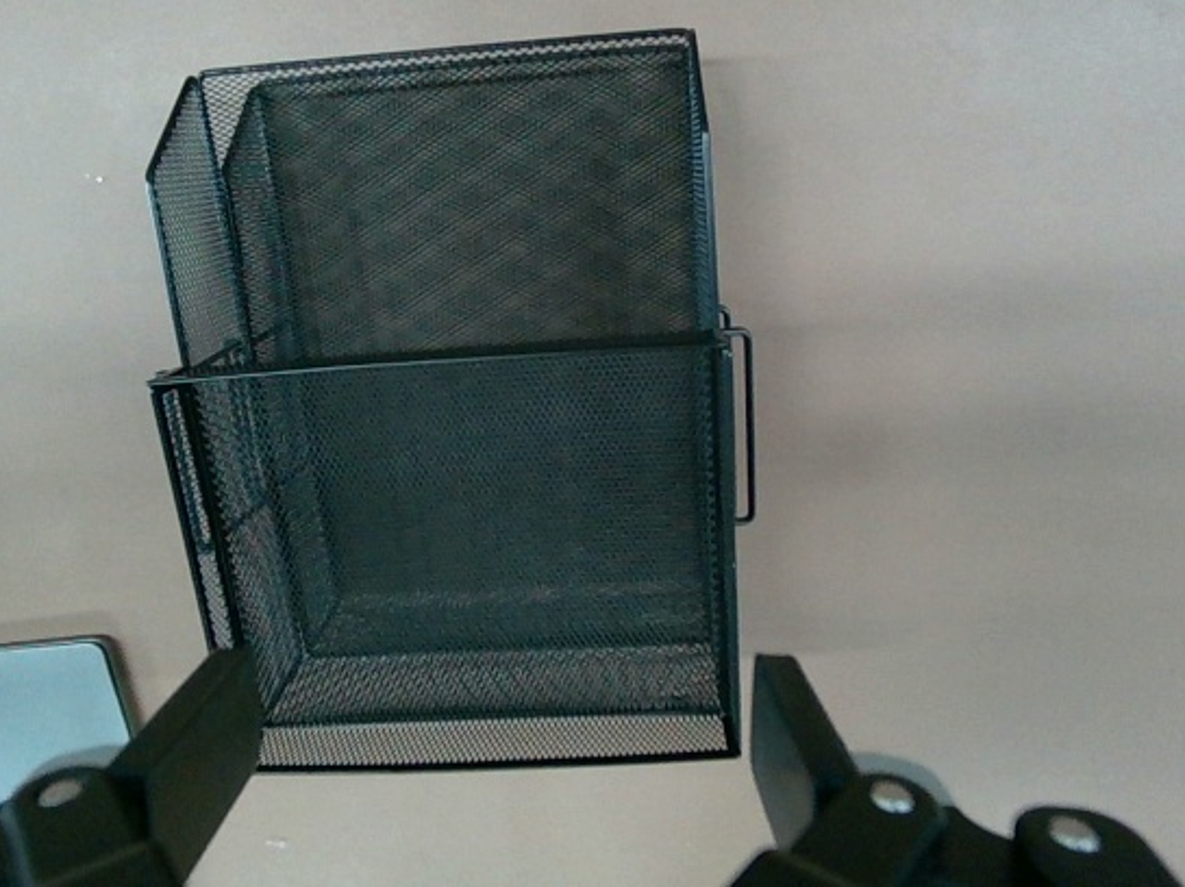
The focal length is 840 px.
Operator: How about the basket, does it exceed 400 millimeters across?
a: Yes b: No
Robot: b
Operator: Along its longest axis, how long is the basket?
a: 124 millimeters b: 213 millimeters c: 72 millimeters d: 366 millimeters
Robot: d
